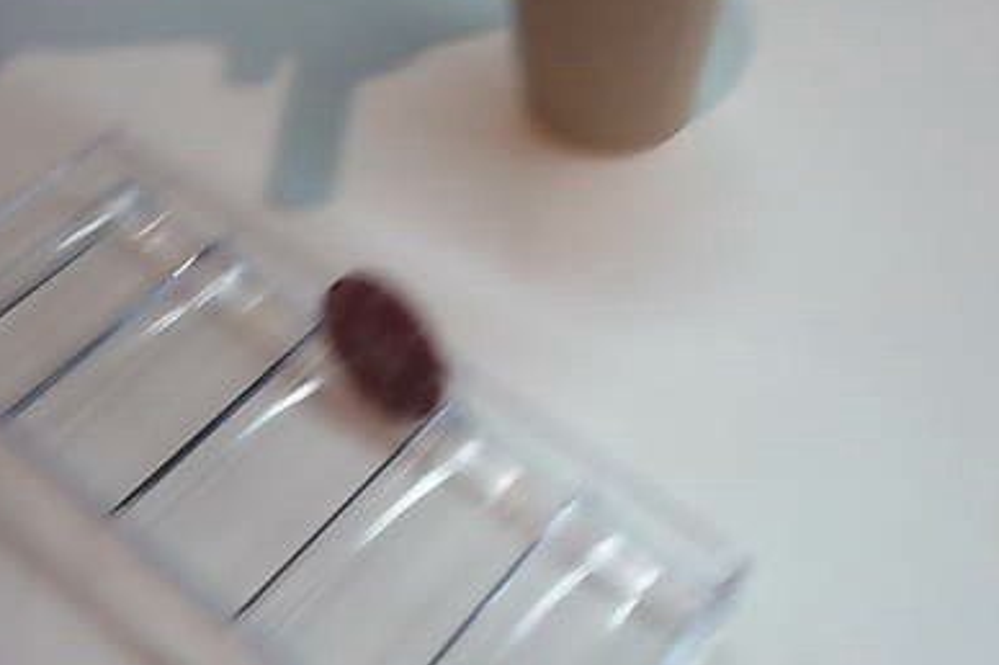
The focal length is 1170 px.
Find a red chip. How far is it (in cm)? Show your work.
Location: (387, 351)
Edge pixels: (344, 280), (425, 414)
Size in pixels = √((425 − 344)² + (414 − 280)²) = 157 px
Physical size ≈ 3.6 cm
Depth = focal length × physical size / size in pixels = 1170 × 3.6 / 157 = 26.8 cm
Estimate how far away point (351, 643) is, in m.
0.256
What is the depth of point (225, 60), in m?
0.360
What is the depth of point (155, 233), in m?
0.322
